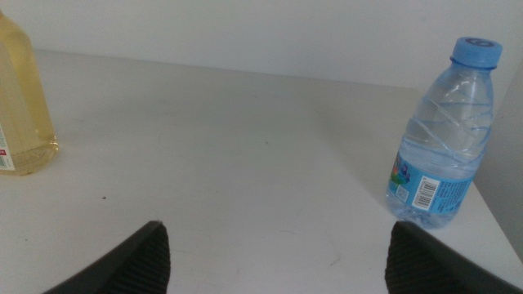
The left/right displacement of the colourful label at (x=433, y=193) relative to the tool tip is 13.7 centimetres to the right.
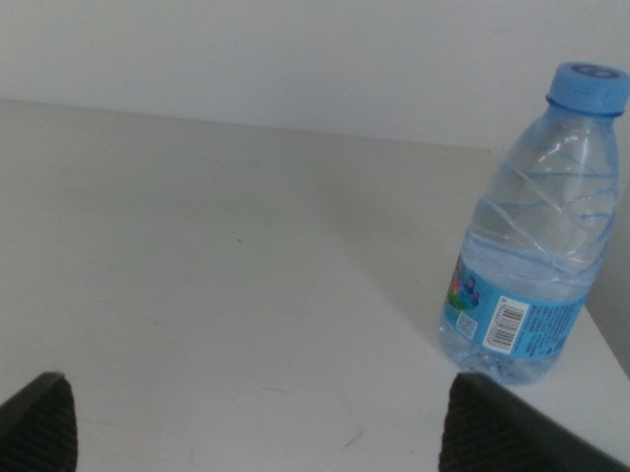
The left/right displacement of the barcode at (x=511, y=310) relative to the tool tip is 13.2 centimetres to the right.
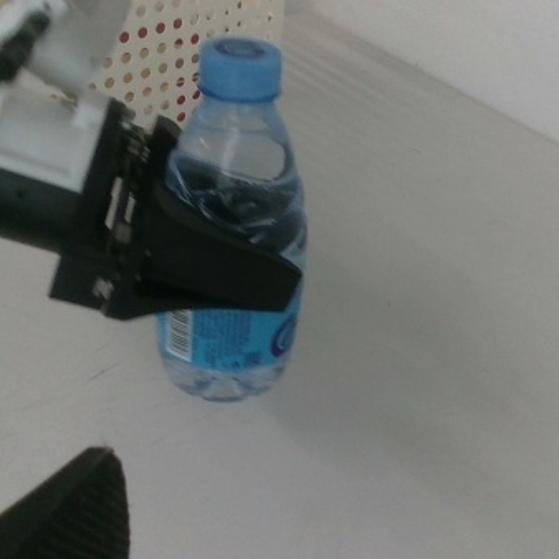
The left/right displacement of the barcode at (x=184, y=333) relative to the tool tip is 6.5 centimetres to the left.
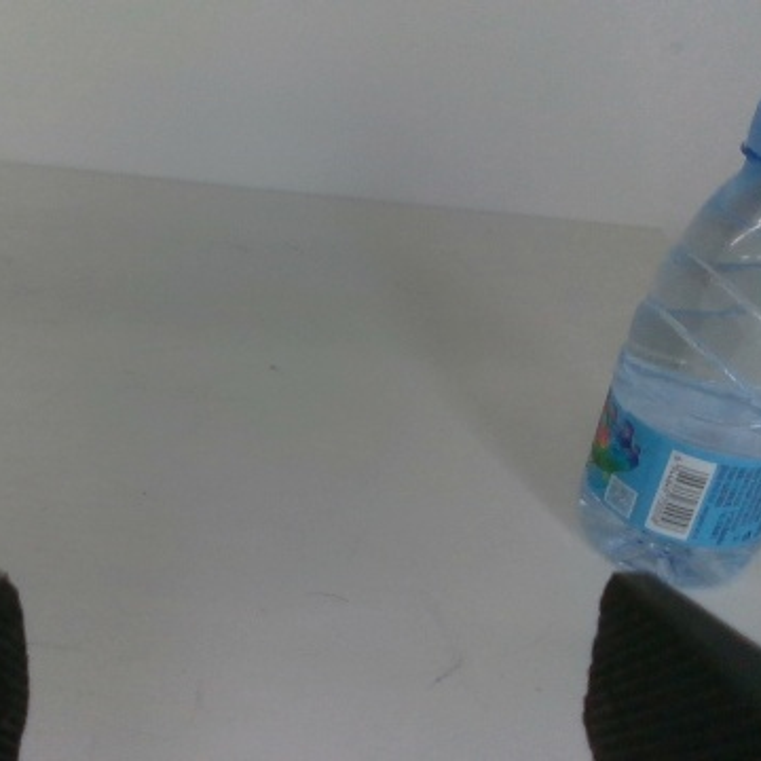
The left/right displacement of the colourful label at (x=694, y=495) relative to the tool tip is 13.4 centimetres to the right.
